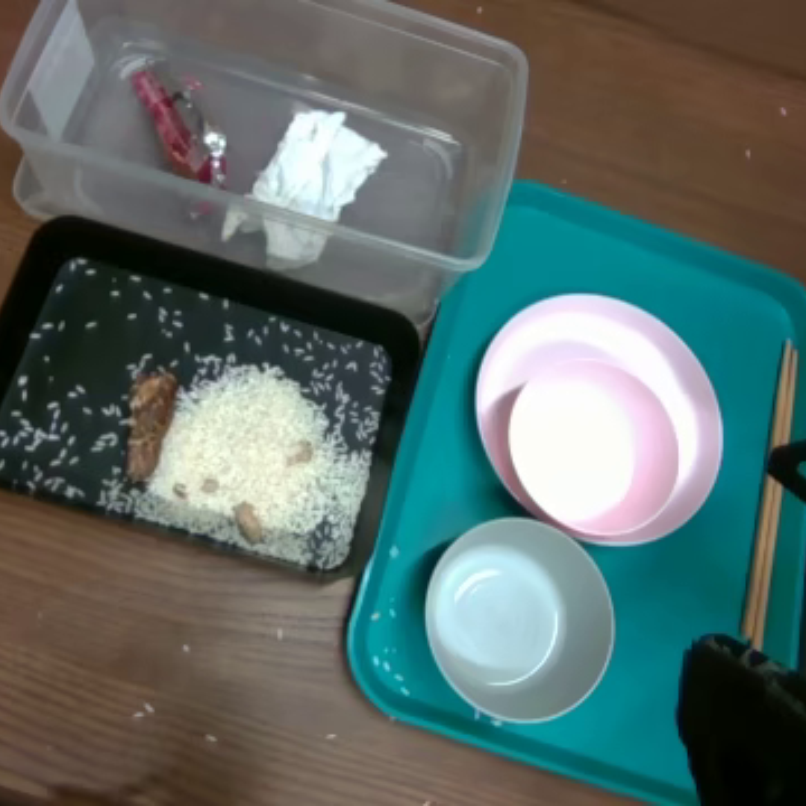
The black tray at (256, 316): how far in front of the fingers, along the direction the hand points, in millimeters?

426mm

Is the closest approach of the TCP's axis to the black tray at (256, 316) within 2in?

No

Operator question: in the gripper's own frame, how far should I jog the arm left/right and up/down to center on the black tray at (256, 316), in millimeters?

Left: 58mm, down: 101mm

